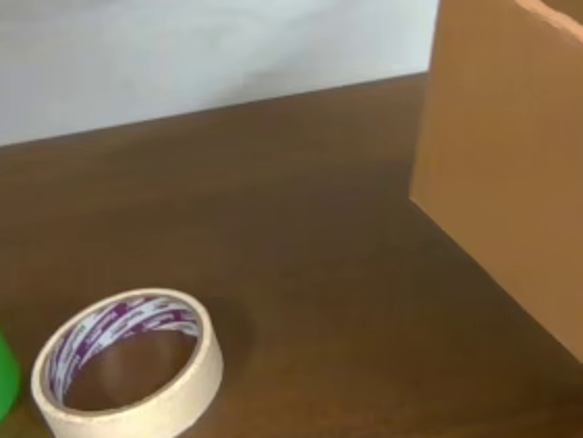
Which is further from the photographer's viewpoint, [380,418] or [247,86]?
[247,86]

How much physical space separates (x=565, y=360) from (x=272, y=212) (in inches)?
8.55

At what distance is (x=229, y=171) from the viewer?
1.713 ft

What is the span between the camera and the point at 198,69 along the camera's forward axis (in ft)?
1.992

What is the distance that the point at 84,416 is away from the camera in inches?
12.16

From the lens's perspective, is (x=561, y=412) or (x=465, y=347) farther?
(x=465, y=347)

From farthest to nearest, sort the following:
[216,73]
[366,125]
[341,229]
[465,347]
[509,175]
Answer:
[216,73]
[366,125]
[341,229]
[465,347]
[509,175]

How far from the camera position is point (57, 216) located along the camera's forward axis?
514 millimetres

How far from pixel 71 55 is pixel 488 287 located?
1.398 feet

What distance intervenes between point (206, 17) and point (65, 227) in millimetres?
218

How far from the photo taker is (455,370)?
1.045 ft

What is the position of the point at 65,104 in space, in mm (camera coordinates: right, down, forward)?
(-209, -106, 625)

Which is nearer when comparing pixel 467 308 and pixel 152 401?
pixel 152 401

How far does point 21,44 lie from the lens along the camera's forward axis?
0.593m

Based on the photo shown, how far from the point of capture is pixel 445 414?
0.984 feet

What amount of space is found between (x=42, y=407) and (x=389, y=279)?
0.617 ft

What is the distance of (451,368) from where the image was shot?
0.320m

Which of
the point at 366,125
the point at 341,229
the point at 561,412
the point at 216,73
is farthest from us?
the point at 216,73

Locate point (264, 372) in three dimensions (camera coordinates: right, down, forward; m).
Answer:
(-0.013, 0.076, 0.341)

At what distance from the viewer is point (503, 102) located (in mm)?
187

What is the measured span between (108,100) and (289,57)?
17.3 cm

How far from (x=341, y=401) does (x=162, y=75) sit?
389 millimetres

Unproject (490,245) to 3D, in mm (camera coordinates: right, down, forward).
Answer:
(65, 9, 220)
